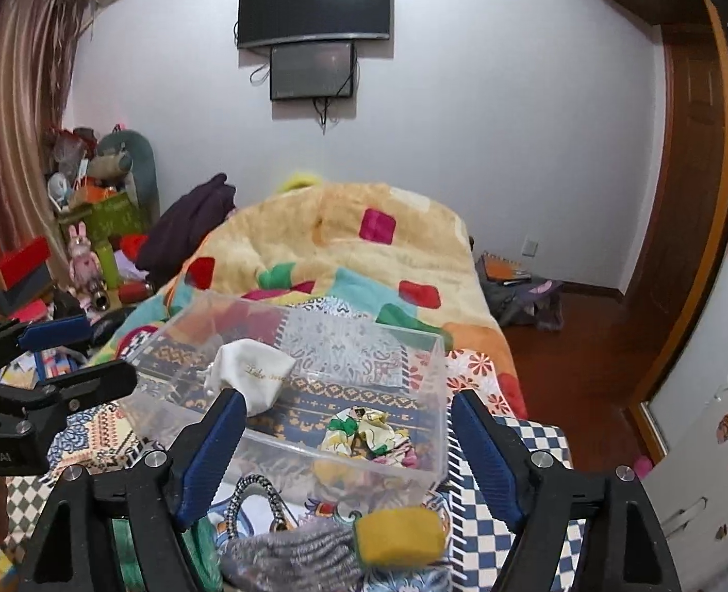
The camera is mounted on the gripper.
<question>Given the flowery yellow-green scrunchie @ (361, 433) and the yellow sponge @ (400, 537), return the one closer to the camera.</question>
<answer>The yellow sponge is closer.</answer>
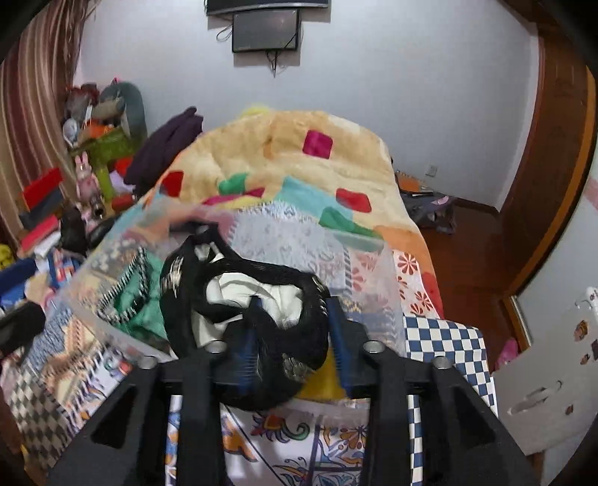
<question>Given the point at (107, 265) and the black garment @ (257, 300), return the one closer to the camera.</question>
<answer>The black garment @ (257, 300) is closer.</answer>
